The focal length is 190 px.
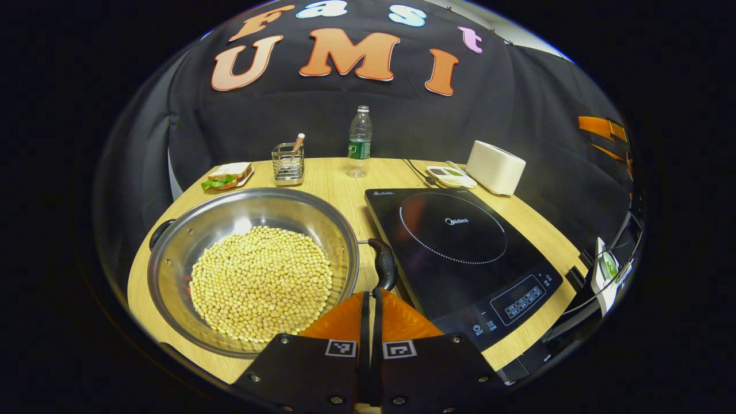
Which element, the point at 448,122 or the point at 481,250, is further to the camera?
the point at 448,122

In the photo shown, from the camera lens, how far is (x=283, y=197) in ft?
0.91

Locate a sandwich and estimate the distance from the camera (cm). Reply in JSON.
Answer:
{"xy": [227, 175], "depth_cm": 37.4}

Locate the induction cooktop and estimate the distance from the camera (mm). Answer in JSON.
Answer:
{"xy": [460, 253], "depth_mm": 225}

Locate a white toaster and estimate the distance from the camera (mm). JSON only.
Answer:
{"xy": [495, 167], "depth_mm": 479}

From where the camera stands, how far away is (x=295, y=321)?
0.507ft

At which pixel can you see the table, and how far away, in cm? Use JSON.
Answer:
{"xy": [338, 183], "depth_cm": 47.4}

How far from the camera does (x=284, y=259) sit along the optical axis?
229 millimetres

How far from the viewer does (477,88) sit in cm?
56.9

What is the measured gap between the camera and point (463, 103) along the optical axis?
639 millimetres

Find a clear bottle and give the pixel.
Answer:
[359,141]

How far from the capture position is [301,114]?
60.4 cm

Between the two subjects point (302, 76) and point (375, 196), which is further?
point (302, 76)

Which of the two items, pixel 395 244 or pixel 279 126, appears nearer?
pixel 395 244

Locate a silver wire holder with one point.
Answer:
[287, 164]

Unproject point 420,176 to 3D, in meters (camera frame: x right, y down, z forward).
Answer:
(0.168, -0.119, 0.554)

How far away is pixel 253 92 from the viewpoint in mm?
485

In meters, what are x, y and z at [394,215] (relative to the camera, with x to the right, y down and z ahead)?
(0.043, 0.010, 0.286)

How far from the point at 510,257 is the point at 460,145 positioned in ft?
2.53

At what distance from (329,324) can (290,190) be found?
0.812ft

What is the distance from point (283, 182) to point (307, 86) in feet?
1.55

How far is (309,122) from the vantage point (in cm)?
63.3

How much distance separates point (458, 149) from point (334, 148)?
0.61 m
